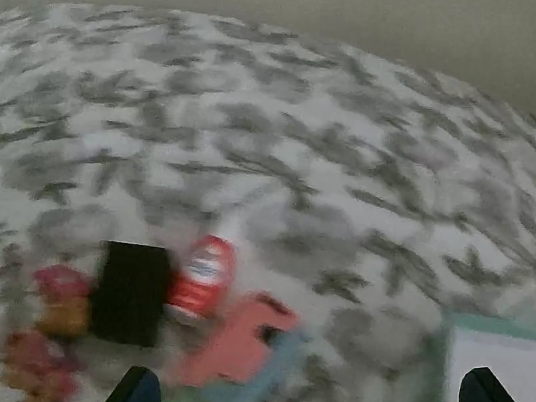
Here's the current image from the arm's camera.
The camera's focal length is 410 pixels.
Assess: is the red-white tube at [206, 280] too wide for a finger spread of 0.065 m?
=> No
the move from the red-white tube at [206, 280] to the black block at [127, 302] in camera left/right, up/down, forward/back?
=> 0.038 m left, 0.011 m down, 0.024 m back
